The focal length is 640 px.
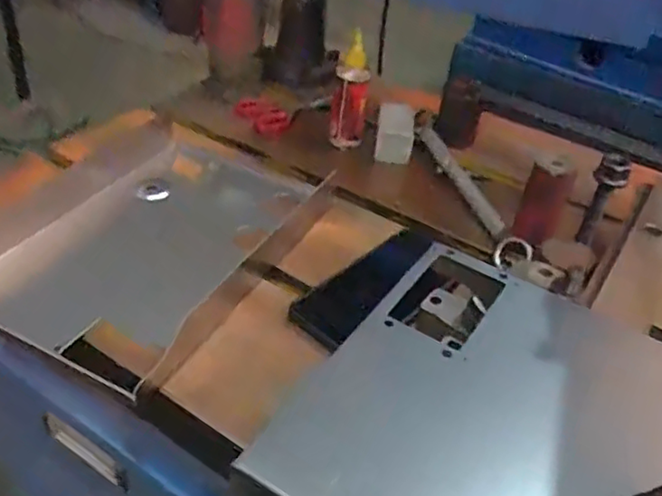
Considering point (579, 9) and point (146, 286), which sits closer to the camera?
point (146, 286)

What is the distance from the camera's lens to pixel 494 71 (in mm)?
1127

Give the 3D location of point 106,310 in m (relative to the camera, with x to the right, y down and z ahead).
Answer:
(-0.237, 0.065, 0.669)

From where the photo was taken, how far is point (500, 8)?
106.0 centimetres

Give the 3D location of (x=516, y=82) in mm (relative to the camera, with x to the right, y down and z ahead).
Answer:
(333, -296, 1140)

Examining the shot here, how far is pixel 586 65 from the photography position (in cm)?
111.4

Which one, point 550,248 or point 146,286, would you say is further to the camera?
point 146,286

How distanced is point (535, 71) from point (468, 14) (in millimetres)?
167

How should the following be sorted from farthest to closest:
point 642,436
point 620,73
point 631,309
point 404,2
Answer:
point 620,73 → point 404,2 → point 631,309 → point 642,436

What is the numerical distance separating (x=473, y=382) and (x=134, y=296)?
0.459 meters

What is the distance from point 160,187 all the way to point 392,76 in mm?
548

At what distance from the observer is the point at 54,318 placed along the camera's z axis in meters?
0.627

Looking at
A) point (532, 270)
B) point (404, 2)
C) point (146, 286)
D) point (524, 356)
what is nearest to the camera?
point (524, 356)

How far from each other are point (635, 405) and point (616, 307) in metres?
0.139

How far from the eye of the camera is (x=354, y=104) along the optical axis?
0.736 meters

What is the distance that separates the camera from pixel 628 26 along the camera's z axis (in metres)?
1.073

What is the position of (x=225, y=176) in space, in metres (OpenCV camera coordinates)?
(-0.121, -0.083, 0.730)

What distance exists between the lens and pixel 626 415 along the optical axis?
1.049 feet

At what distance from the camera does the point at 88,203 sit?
0.612 m

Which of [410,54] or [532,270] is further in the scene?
[410,54]

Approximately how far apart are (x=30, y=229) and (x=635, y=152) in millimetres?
1033

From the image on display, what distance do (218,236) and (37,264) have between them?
0.683 ft

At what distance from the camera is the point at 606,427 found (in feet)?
1.018
